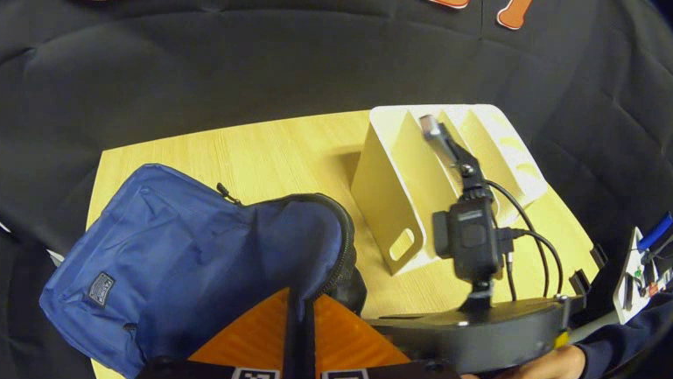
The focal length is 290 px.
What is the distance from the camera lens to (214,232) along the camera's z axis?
0.340m

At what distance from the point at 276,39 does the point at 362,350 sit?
20.29 inches

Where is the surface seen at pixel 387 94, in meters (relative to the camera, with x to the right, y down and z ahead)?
(0.135, -0.268, 0.667)

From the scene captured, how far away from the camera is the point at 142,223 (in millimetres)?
315

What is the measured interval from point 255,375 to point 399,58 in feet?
2.158

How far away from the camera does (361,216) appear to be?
515 mm

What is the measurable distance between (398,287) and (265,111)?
0.489 m

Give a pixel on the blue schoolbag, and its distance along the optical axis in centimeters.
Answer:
(172, 262), 30.4 centimeters

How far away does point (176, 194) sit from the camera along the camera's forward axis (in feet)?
1.151

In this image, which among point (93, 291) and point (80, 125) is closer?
point (93, 291)

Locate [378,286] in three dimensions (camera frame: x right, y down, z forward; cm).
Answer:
(7.3, 17.9, 43.0)

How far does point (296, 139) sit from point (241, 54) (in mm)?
246

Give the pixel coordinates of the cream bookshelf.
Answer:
[408, 192]

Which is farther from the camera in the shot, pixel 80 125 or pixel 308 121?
pixel 308 121

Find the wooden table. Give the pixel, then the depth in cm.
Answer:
(261, 157), 56.1 cm

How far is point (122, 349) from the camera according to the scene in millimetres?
202

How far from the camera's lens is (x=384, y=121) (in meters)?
0.445

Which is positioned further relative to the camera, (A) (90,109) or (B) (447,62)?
(B) (447,62)

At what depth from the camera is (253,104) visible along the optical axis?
1.823 ft

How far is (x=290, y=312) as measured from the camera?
119mm
